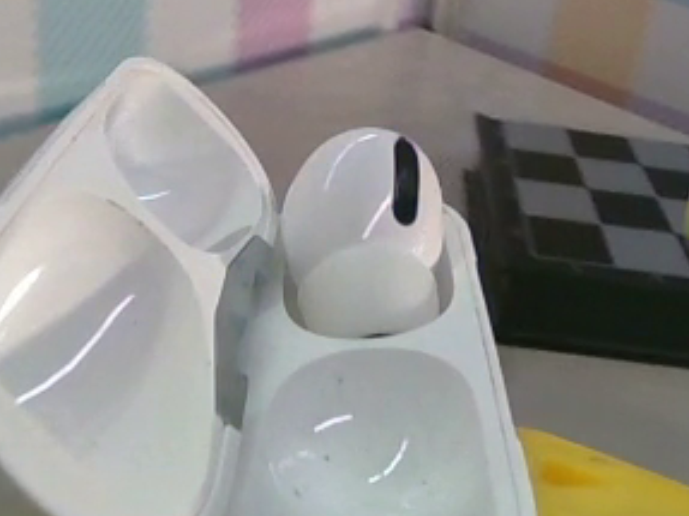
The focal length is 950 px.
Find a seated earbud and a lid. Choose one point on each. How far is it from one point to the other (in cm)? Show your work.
Seated earbud: pixel (366, 198), depth ≈ 8.5 cm
Lid: pixel (61, 387), depth ≈ 5.7 cm
Difference in the image plane ≈ 2.1 cm
Depth difference = 8.5 - 5.7 = 2.8 cm
Total distance = √(difference in the image plane² + depth difference²) = √(2.1² + 2.8²) = 3.5 cm
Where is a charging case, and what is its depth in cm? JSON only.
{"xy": [109, 406], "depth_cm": 5.9}
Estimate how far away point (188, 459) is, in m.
0.06
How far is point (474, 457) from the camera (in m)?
0.07
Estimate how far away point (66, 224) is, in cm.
6.7
